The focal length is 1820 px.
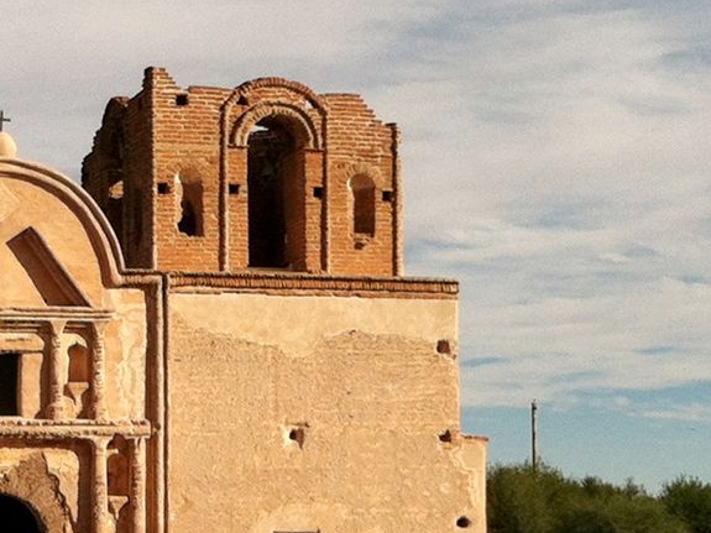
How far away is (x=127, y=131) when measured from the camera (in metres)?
34.1

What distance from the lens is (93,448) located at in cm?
2970

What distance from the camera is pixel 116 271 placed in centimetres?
3083

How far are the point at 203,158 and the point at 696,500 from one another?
35771 mm

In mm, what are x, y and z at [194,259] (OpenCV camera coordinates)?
(-2932, -133, 32928)

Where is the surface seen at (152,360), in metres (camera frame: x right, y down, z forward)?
(-3.46, 1.60, 30.77)

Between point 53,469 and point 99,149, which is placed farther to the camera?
point 99,149

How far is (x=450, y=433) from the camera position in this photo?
32751 mm

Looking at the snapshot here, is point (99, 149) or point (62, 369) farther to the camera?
point (99, 149)

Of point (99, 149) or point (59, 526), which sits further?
point (99, 149)

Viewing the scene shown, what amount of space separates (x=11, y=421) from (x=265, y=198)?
27.6ft

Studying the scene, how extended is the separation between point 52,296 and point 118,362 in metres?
1.58

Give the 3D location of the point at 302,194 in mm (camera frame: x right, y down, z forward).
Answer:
(-994, -1322, 33586)

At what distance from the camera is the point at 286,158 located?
34644 mm

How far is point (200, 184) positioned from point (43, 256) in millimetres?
4071

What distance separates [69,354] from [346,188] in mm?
6621

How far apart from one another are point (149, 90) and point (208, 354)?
16.8 feet

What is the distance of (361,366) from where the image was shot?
32.3m

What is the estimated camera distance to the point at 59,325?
98.4 feet

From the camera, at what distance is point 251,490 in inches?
1230

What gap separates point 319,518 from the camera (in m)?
31.6
